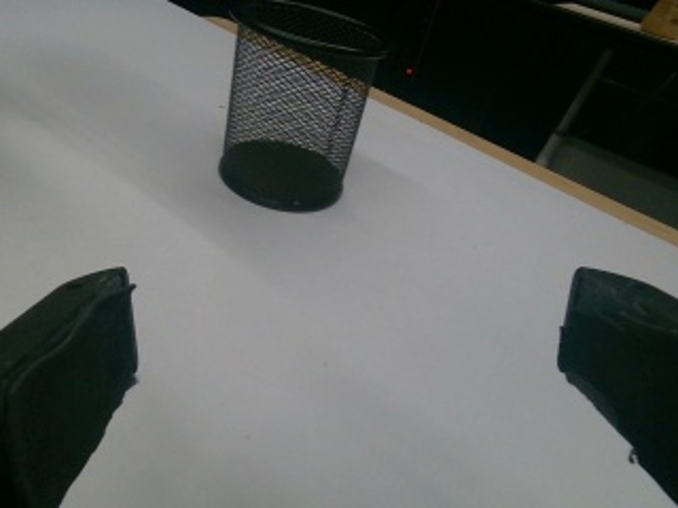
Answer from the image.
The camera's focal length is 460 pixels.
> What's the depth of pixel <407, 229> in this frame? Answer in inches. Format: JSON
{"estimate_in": 11.9}
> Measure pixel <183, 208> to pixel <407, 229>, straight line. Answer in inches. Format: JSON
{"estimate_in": 5.5}
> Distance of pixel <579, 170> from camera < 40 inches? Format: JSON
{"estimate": false}
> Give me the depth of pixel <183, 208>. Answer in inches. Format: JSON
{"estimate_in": 10.0}
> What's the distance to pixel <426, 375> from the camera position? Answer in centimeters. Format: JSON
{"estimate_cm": 20.8}
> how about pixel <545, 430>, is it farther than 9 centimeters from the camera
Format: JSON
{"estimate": true}
